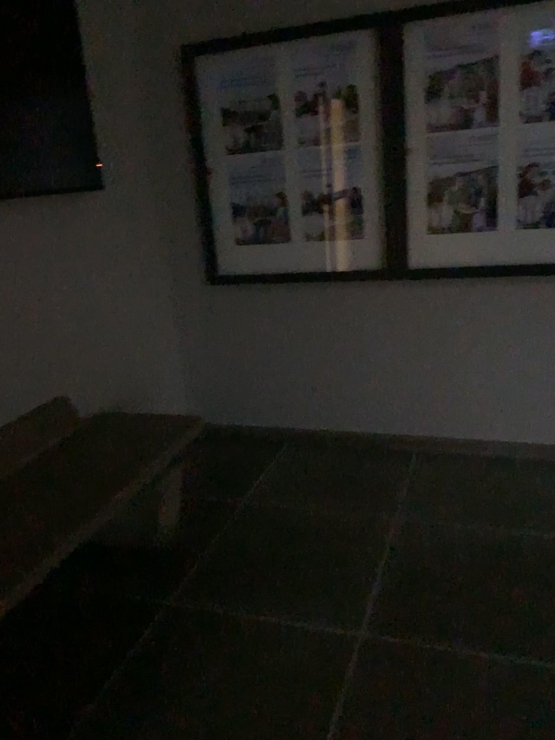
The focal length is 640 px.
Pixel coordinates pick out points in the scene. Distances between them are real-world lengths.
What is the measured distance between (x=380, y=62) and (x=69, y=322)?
1.73 metres

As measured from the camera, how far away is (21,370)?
2391 millimetres

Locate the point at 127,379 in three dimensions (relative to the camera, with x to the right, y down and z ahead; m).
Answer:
(-0.74, 0.05, 3.16)

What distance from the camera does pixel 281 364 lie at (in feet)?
11.1

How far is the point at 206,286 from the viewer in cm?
338

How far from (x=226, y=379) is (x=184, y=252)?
2.36 feet

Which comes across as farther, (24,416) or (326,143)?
(326,143)

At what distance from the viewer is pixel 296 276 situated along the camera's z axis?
314 cm

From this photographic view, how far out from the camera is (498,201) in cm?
274

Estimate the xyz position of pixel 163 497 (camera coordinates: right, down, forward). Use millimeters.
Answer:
(-518, 579, 2922)

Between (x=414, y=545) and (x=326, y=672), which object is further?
(x=414, y=545)

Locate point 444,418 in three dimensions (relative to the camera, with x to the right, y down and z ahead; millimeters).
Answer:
(820, 240, 3159)

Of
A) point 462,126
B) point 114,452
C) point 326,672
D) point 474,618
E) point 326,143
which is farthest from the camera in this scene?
point 326,143

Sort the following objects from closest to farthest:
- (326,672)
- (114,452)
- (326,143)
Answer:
(326,672) < (114,452) < (326,143)

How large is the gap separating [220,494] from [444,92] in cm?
202

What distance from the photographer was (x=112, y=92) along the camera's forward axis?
300 centimetres

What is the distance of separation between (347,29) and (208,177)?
93 centimetres

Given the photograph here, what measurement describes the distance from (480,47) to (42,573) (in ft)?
8.27

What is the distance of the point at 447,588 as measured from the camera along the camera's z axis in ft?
7.20

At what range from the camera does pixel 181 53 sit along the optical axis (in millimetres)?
3033

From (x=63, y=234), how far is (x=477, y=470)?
6.96 feet

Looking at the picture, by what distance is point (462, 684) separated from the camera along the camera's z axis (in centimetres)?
179

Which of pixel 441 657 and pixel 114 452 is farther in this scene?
pixel 114 452
